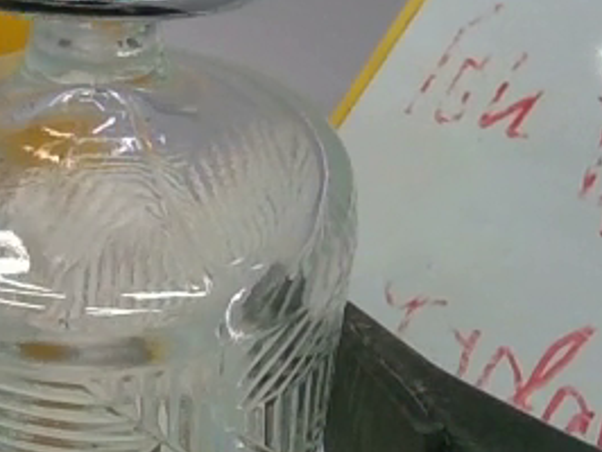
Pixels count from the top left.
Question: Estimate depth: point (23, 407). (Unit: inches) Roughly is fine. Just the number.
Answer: 4

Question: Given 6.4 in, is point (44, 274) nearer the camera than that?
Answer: yes

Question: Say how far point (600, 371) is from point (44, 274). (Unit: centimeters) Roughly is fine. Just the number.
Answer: 28

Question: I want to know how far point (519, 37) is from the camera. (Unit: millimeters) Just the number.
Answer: 367

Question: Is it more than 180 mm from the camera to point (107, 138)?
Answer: no

